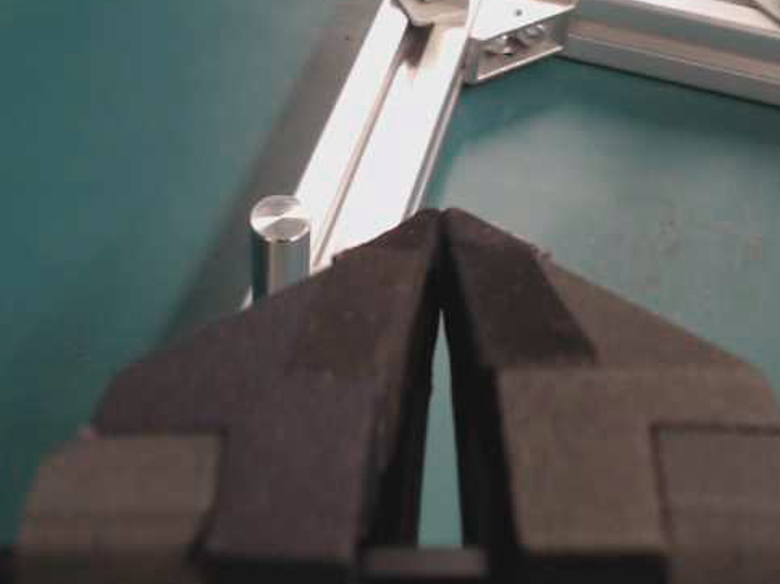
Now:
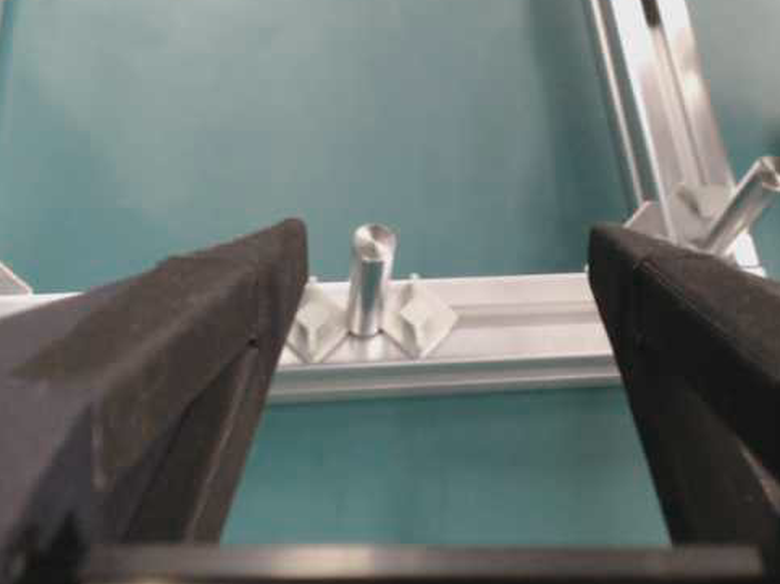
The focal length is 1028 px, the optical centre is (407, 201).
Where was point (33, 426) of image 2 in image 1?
on the gripper
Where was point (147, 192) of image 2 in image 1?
out of view
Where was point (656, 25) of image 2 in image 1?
out of view
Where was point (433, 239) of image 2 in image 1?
out of view
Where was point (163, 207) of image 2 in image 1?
out of view
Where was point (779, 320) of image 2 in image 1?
on the gripper
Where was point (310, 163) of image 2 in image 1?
out of view
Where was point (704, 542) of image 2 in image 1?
on the gripper
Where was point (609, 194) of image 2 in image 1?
out of view
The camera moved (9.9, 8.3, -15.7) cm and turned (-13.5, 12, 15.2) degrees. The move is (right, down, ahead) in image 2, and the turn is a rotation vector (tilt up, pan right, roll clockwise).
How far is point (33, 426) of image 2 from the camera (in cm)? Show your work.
Match in image 1: it moves with the camera, so can't triangulate
Estimated depth ≈ 9.0 cm
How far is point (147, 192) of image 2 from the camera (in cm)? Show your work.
Match in image 1: out of view, so can't triangulate
Estimated depth ≈ 37.9 cm
